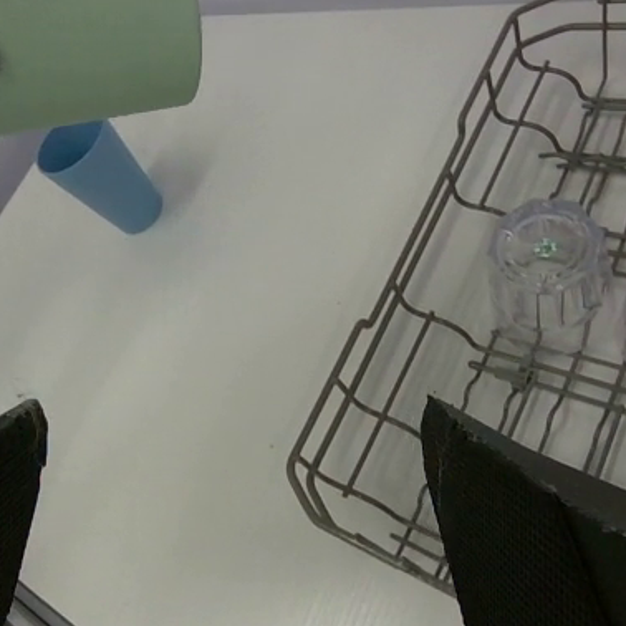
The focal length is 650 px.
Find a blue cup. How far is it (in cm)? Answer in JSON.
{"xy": [103, 168], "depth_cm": 64.2}
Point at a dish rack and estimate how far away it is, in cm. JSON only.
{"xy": [618, 100], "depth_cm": 52.5}
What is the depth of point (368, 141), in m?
0.64
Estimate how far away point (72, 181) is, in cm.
64.1
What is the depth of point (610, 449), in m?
0.41
